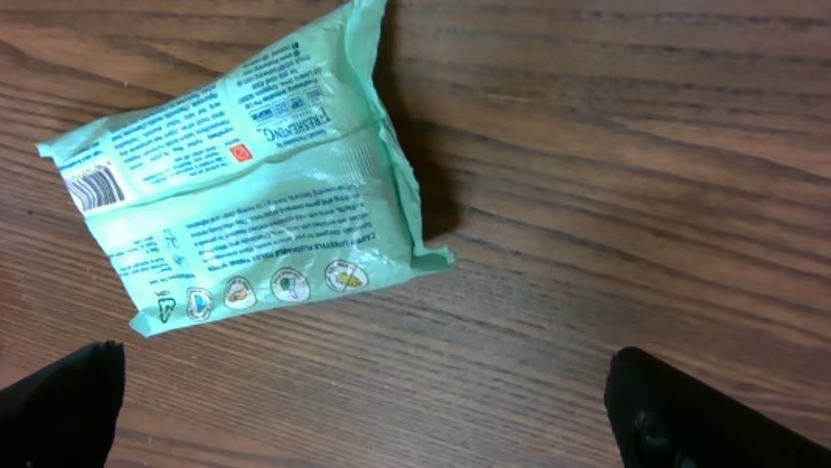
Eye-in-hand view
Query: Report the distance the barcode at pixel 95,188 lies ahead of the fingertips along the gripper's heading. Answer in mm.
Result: Something like 73 millimetres.
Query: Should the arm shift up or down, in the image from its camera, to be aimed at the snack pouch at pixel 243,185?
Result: Up, in the camera frame.
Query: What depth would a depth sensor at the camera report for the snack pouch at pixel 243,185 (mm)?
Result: About 144 millimetres from the camera.
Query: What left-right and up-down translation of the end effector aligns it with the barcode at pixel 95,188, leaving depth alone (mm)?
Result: You'd go 88 millimetres left and 4 millimetres up.
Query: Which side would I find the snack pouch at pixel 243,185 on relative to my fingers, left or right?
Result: Left, no doubt.
